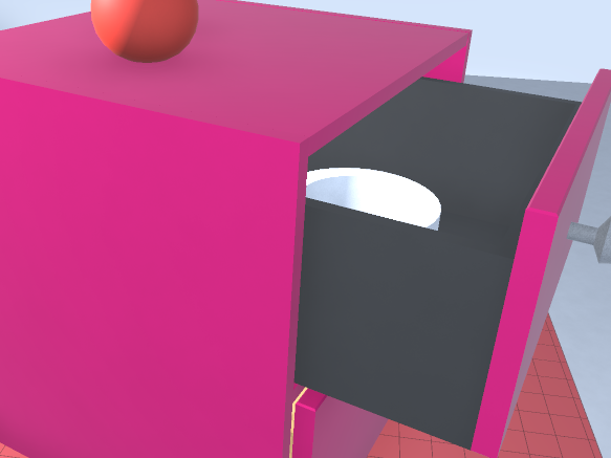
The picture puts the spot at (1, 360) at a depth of 459 mm.
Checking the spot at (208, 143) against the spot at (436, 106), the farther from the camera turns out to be the spot at (436, 106).
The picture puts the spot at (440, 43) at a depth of 473 mm.
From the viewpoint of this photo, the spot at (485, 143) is 521 mm away.
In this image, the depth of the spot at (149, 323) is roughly 375 mm.
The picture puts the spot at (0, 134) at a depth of 369 mm.
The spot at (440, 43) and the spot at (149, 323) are 268 mm apart.
